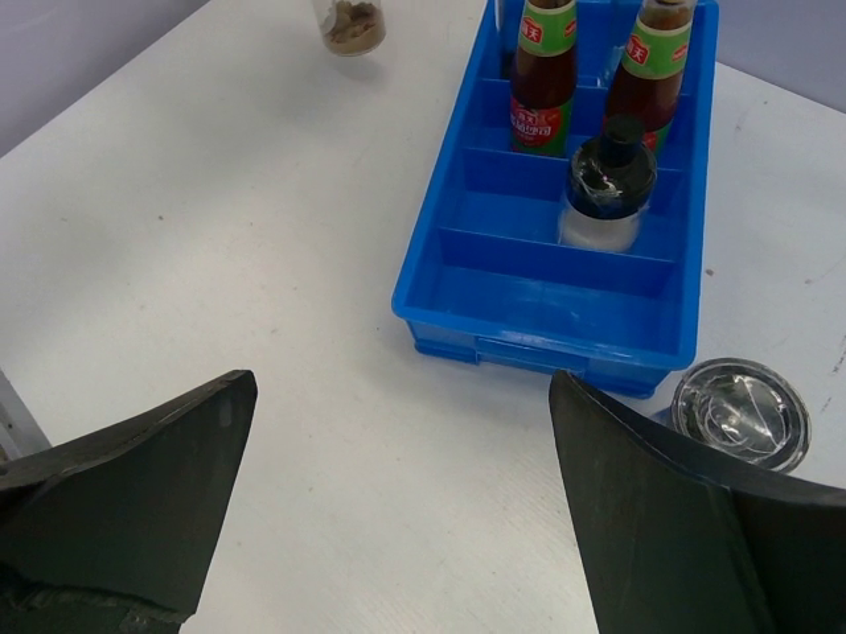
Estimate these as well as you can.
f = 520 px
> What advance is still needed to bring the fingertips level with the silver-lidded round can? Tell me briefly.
50 mm from the fingertips.
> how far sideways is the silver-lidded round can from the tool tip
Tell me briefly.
About 162 mm right.
